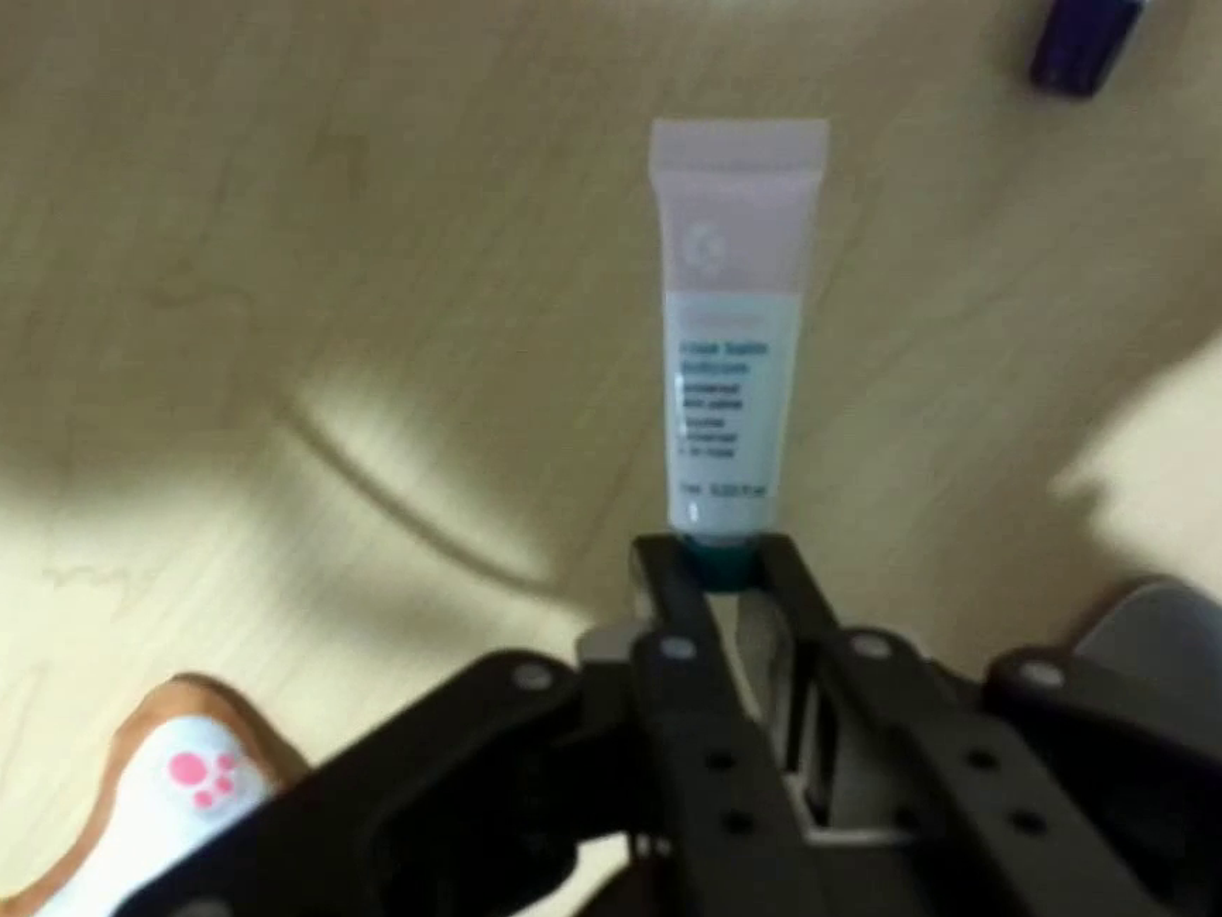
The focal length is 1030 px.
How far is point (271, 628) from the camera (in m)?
0.289
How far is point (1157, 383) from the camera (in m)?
0.279
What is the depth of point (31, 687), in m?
0.290
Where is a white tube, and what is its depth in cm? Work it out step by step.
Position in the image: (733, 353)
Edge pixels: (738, 122), (738, 536)
Span in the image = 536 − 122 = 414 px
Real span ≈ 6.0 cm
Distance from the camera = focal length × real span ÷ span in the image = 1030 × 6.0 ÷ 414 = 14.9 cm
